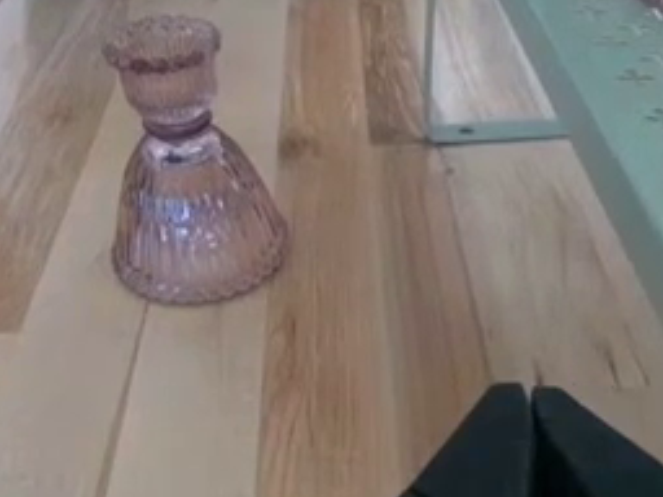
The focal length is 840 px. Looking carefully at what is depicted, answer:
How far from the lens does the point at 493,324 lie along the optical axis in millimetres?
303

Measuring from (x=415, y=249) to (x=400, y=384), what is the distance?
73mm

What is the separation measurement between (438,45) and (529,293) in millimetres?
216

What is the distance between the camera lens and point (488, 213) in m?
0.356

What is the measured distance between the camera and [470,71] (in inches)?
17.94

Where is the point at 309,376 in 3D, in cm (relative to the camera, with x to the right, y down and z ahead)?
(-0.7, 4.4, 28.9)

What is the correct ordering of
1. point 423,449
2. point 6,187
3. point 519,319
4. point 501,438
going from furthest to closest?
point 6,187 > point 519,319 > point 423,449 > point 501,438

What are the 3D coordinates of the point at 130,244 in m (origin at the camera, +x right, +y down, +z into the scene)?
(-0.072, -0.001, 0.325)

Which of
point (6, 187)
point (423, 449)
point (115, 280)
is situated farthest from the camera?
point (6, 187)

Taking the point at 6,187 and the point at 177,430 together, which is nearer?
the point at 177,430

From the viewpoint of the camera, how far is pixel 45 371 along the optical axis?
0.981ft

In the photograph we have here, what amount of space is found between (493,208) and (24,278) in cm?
18.8

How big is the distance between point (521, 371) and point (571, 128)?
14.0cm

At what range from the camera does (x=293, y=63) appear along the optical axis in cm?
47.3

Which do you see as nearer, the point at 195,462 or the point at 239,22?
the point at 195,462

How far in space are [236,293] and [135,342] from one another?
0.040 meters

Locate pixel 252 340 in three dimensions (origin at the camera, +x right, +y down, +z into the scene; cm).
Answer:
(-2.7, 3.3, 30.5)

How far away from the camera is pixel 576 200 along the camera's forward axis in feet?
1.179

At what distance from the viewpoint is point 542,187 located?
1.212ft

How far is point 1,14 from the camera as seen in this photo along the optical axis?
0.539 meters

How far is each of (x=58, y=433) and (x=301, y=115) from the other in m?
0.209

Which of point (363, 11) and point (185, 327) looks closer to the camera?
point (185, 327)

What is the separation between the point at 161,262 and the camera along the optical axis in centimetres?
31.9
